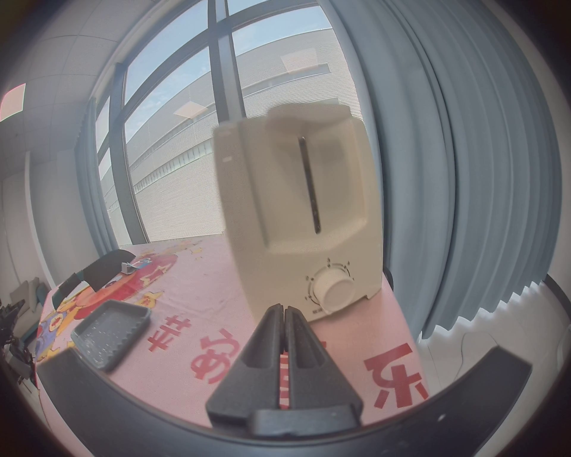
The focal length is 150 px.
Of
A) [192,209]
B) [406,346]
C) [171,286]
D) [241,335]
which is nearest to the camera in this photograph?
[406,346]

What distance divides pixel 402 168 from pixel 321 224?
1.339 feet

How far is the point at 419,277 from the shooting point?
0.363 meters

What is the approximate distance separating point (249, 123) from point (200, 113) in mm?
851

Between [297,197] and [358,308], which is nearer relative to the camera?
[297,197]

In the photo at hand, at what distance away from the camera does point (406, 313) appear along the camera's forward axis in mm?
410

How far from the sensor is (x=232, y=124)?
7.3cm

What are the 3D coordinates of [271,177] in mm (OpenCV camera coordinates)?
(-7, -29, 83)

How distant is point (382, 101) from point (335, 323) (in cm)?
52.2

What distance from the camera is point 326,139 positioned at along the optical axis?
8.7 cm

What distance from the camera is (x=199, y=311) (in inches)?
5.72

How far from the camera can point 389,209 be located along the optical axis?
0.398 m

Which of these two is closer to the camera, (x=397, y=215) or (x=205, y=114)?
(x=397, y=215)

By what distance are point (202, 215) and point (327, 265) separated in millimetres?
832

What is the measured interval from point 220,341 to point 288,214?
0.393 ft

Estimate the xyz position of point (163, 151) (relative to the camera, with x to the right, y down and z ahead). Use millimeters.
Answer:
(-741, -470, 735)

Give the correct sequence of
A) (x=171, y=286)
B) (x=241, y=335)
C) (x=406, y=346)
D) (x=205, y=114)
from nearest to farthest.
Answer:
(x=406, y=346) < (x=241, y=335) < (x=171, y=286) < (x=205, y=114)

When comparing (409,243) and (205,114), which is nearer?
(409,243)

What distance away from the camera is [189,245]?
407 millimetres

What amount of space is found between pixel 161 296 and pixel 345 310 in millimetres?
241

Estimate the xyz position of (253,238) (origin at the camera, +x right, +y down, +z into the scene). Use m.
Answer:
(-0.018, 0.006, 0.087)

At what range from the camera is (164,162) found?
74.7cm

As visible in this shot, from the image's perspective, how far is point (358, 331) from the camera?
0.307 ft
